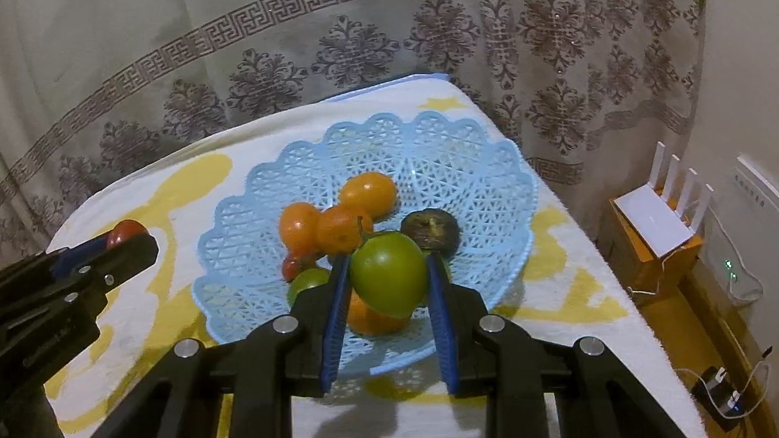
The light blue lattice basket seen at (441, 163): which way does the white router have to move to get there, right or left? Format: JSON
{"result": "left"}
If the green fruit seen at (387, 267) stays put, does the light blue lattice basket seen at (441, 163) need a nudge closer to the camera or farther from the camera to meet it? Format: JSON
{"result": "closer"}
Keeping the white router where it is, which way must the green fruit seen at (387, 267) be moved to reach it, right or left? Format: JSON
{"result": "right"}
